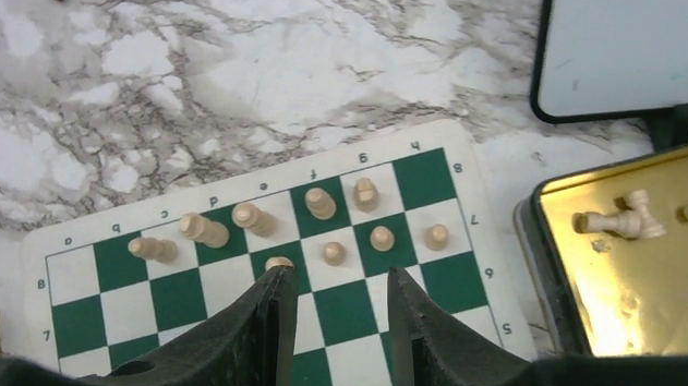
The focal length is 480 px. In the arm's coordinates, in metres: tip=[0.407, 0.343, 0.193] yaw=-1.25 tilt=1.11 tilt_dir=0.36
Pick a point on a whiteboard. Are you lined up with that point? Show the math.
Whiteboard: pixel (676, 28)
Going straight down, the gripper lands at: (374, 305)
Gap right in the image ≈ 0.177 m
Gap up in the image ≈ 0.147 m
Image right, in the arm's axes = (cos(yaw), sin(yaw)) = (cos(-1.25), sin(-1.25)) = (0.315, -0.949)
Image up, in the arm's axes = (-sin(yaw), cos(yaw)) = (0.949, 0.315)
Move = gap right * image right + gap up * image up = 0.177 * (0.315, -0.949) + 0.147 * (0.949, 0.315) = (0.195, -0.122) m
Goal = tip + move = (0.407, 0.343) + (0.195, -0.122) = (0.602, 0.221) m
Length of the move = sqrt(0.195^2 + (-0.122)^2) = 0.230 m
Lined up (within 0.02 m)? 0.230 >= 0.02, so no
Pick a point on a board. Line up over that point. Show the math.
Board: pixel (105, 299)
Going straight down, the gripper lands at: (374, 305)
Gap right in the image ≈ -0.190 m
Gap up in the image ≈ 0.006 m
Image right, in the arm's axes = (cos(yaw), sin(yaw)) = (cos(-1.25), sin(-1.25)) = (0.315, -0.949)
Image up, in the arm's axes = (-sin(yaw), cos(yaw)) = (0.949, 0.315)
Move = gap right * image right + gap up * image up = -0.190 * (0.315, -0.949) + 0.006 * (0.949, 0.315) = (-0.054, 0.182) m
Goal = tip + move = (0.407, 0.343) + (-0.054, 0.182) = (0.353, 0.525) m
Length of the move = sqrt((-0.054)^2 + 0.182^2) = 0.190 m
Lined up before the move (within 0.02 m)? 0.190 >= 0.02, so no
